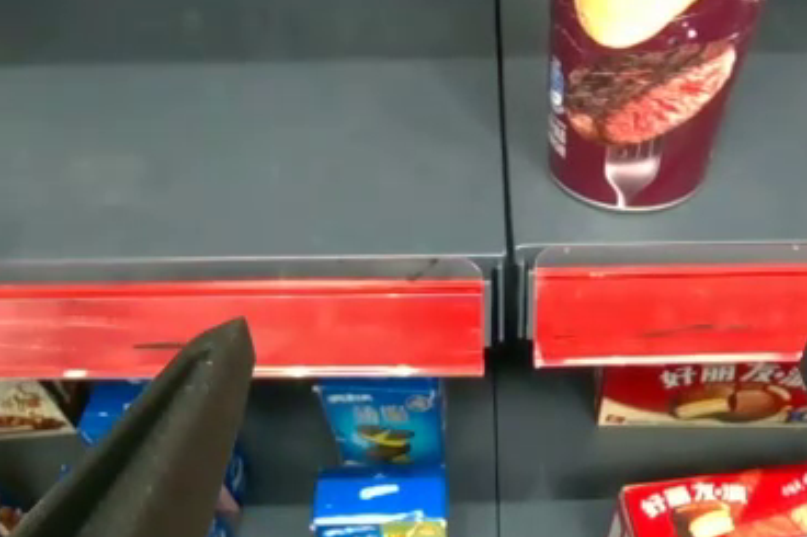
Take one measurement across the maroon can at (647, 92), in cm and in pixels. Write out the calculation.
Real size ≈ 6.3 cm
Endpoints: (549, 92), (729, 92)
Apparent size = 729 − 549 = 180 px
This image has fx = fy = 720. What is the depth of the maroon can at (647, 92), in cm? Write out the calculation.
Depth = focal length × real size ÷ apparent size = 720 × 6.3 ÷ 180 = 25.2 cm
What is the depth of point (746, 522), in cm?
49.8
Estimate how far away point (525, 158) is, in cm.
30.6
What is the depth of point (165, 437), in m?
0.094
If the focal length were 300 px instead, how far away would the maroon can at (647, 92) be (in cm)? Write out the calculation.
Depth = focal length × real size ÷ apparent size = 300 × 6.3 ÷ 180 = 10.5 cm
